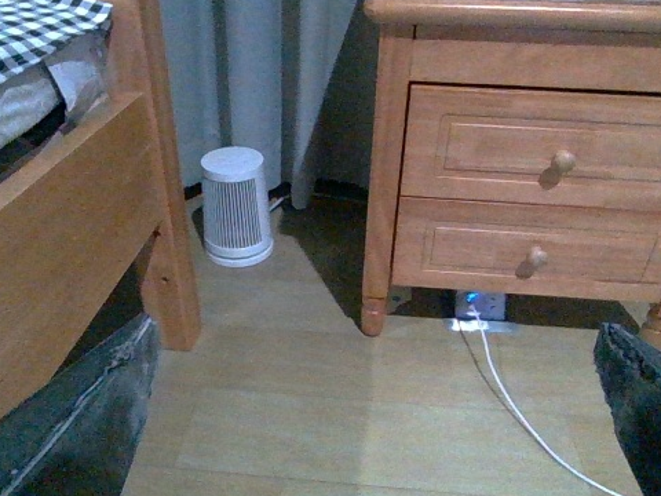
### Kindly provide the distance between the spot at column 189, row 407 and the spot at column 134, row 106.
[A] 77cm
[B] 42cm
B

### How much distance lies between the spot at column 61, row 40 and the spot at column 550, row 208, point to point?
[A] 27cm
[B] 57cm
[C] 121cm
B

### So is the spot at column 95, row 437 further from the camera than 20cm, would you say?
[A] No
[B] Yes
A

### Checking: how far is the spot at column 236, row 102 from my camera right now?
[A] 65cm
[B] 44cm
[C] 97cm
[D] 30cm
C

### How far back is the spot at column 189, row 407 relative to the spot at column 61, row 40, as seen by the camera?
[A] 65cm
[B] 32cm
B

### So how far is the spot at column 40, row 168 from the spot at column 95, row 437?
[A] 58cm
[B] 40cm
B

### What is the distance between the camera and the spot at column 40, row 168?
[A] 113cm
[B] 42cm
[C] 69cm
B

